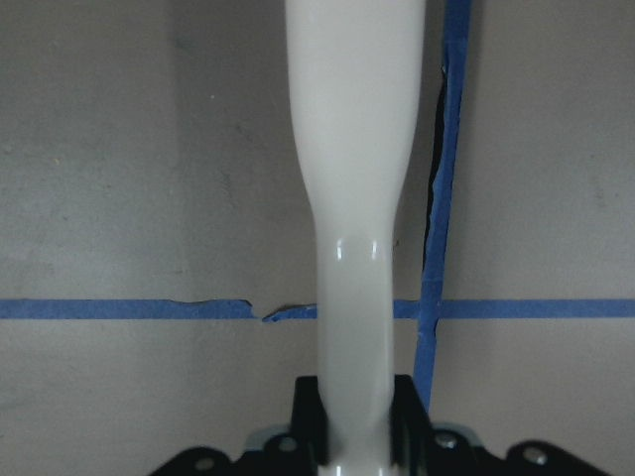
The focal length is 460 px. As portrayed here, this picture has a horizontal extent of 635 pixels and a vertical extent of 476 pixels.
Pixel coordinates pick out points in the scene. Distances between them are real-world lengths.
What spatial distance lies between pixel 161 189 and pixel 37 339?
9.7 centimetres

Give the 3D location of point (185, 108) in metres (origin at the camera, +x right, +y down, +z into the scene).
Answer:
(-0.054, -0.053, 0.186)

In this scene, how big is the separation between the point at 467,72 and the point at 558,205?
0.236ft

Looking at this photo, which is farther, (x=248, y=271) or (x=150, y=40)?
(x=248, y=271)

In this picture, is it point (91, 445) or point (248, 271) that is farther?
point (91, 445)

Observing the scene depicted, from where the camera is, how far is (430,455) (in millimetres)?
109

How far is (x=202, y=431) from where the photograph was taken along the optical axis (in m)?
0.235

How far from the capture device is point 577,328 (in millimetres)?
223

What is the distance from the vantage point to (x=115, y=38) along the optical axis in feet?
0.581

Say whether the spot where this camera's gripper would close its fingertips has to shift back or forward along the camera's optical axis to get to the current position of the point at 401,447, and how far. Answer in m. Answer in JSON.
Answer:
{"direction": "back", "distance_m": 0.020}

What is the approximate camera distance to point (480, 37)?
0.181 metres

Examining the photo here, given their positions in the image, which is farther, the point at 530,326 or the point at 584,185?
the point at 530,326

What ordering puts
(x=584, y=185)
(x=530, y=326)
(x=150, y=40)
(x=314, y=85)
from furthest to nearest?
1. (x=530, y=326)
2. (x=584, y=185)
3. (x=150, y=40)
4. (x=314, y=85)

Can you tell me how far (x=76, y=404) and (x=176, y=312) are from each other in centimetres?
7.3

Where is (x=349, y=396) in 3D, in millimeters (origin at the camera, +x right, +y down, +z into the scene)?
(10, 48, 142)

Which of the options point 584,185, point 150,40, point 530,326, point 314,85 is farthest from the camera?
point 530,326

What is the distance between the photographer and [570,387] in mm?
234

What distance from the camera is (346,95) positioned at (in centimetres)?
13.3

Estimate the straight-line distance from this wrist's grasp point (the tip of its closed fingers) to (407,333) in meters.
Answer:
0.069

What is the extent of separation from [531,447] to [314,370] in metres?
0.130

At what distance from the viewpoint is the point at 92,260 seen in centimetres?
20.4

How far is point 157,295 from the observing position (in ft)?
0.691

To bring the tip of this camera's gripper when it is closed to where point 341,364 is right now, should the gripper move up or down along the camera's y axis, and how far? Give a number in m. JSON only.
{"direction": "up", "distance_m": 0.019}

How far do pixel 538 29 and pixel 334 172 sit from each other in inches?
4.38

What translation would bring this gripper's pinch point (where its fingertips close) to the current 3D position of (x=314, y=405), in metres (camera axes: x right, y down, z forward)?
(-0.014, -0.008, -0.022)

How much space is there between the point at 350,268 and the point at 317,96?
5.2 centimetres

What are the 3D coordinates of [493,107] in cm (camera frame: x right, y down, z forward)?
(7.2, -5.4, 18.9)
